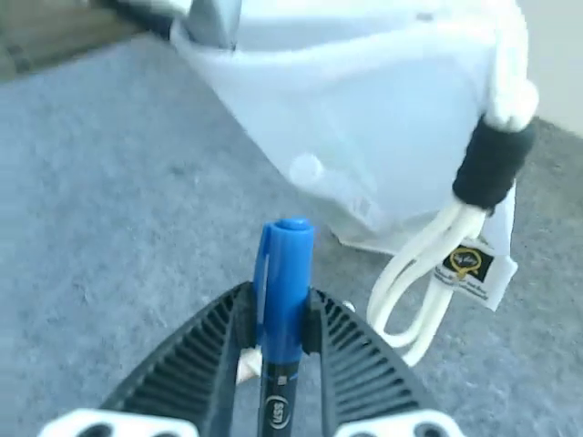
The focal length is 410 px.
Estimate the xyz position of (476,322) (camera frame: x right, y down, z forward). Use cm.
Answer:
(11.8, 7.0, 27.9)

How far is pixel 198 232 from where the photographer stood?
342 millimetres

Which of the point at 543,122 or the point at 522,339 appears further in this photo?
the point at 543,122

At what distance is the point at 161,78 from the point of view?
0.510 metres

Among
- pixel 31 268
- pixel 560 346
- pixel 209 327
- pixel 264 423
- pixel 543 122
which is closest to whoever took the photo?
pixel 209 327

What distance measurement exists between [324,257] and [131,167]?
0.215 m

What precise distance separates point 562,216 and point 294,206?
22.5 centimetres

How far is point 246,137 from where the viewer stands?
0.430m

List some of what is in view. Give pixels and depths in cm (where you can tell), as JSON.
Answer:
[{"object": "translucent pouch", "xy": [364, 119]}, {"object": "blue marker", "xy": [284, 264], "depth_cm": 11.6}]

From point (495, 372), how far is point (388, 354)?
0.653ft

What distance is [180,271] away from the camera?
1.033 feet

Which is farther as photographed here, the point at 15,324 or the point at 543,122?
the point at 543,122

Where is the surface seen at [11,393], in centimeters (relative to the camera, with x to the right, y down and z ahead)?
(-18.2, 11.0, 25.5)

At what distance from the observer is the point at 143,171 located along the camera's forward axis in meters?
0.395

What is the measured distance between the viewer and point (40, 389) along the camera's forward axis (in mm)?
258

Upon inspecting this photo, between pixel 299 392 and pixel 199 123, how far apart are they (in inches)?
12.09

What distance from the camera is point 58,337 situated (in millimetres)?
281

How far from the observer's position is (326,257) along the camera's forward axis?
0.320 m
